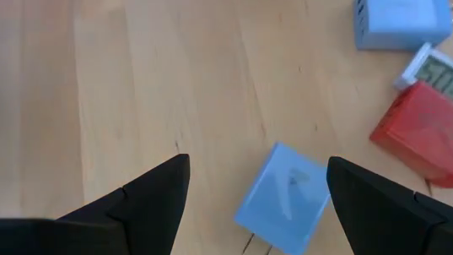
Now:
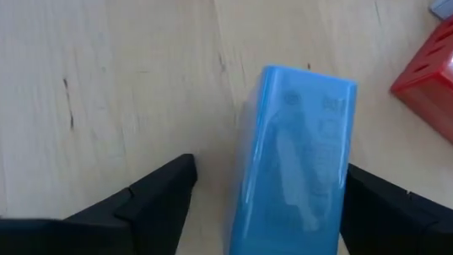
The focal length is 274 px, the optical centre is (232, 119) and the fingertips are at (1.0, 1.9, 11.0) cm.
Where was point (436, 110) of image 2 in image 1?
[398, 152]
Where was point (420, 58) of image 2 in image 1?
[385, 118]
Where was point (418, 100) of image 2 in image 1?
[385, 145]
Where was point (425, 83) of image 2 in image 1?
[384, 136]
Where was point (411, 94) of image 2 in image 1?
[380, 142]
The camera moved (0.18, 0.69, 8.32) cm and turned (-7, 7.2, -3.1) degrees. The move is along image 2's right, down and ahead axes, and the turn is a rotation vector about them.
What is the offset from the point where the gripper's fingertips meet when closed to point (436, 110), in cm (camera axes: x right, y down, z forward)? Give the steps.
Same point in image 1: (398, 152)
Lens distortion: small
Without the rotation = (398, 152) rotated by (7, -7.2, 3.1) degrees = (352, 125)
Parallax in x = 352 − 436 = -84 px
Pixels from centre = 352 − 232 = 120 px
Depth = (focal length × move right − pixels from centre × move ahead) / parallax = (274 × 0.18 − 120 × 8.32) / (-84) = (49.32 − 998.4) / (-84) = -949.08 / (-84) = 11.3 cm
Right of the camera ≈ 8.6 cm
Down from the camera ≈ -0.4 cm
Offset = (right, down, depth) − fingertips = (8.6, -0.4, 11.3) − (1.0, 1.9, 11.0) = (7.6, -2.3, 0.3) cm
Between the fingers? no
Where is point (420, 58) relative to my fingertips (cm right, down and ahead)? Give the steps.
Same point in image 1: (385, 118)
Lens distortion: small
Without the rotation = (385, 118) rotated by (7, -7.2, 3.1) degrees = (344, 92)
Parallax in x = 344 − 420 = -76 px
Pixels from centre = 344 − 232 = 112 px
Depth = (focal length × move right − pixels from centre × move ahead) / parallax = (274 × 0.18 − 112 × 8.32) / (-76) = (49.32 − 931.84) / (-76) = -882.52 / (-76) = 11.6 cm
Right of the camera = (x − centre x) × depth / focal length = (420 − 232) × 11.6 / 274 = 8.0 cm
Down from the camera = (y − centre y) × depth / focal length = (58 − 119) × 11.6 / 274 = -2.6 cm
Offset = (right, down, depth) − fingertips = (8.0, -2.6, 11.6) − (1.0, 1.9, 11.0) = (7.0, -4.5, 0.6) cm
Between the fingers? no
